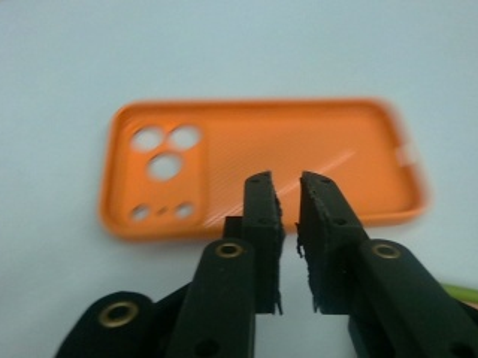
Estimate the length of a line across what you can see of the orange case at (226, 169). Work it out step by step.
Actual span ~ 15.3 cm
Opposite edges: (104, 171), (415, 166)
Span in pixels = sqrt((415 - 104)**2 + (171 - 166)**2) = 311 px
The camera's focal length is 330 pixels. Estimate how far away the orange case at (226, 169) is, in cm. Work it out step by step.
Distance = focal length * actual span / span in pixels = 330 * 15.3 / 311 = 16.2 cm
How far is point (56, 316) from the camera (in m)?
0.128
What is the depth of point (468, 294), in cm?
13.3
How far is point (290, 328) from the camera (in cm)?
12.8
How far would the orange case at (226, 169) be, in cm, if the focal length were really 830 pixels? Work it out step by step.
Distance = focal length * actual span / span in pixels = 830 * 15.3 / 311 = 40.8 cm
